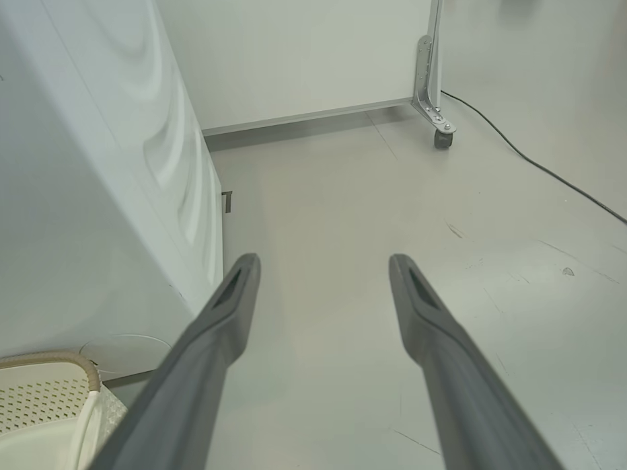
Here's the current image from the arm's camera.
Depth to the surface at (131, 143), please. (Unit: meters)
Maybe 0.337 m.
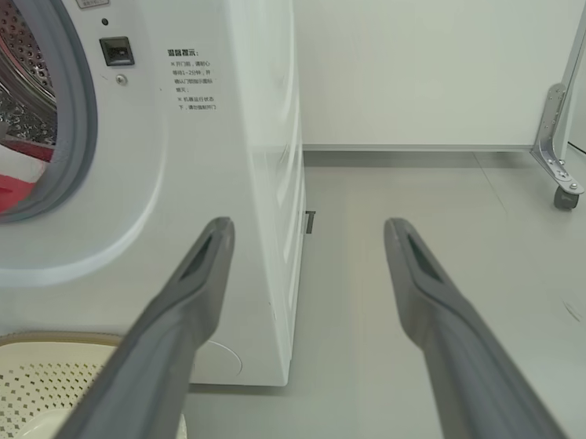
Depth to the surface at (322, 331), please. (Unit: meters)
Maybe 0.626 m.
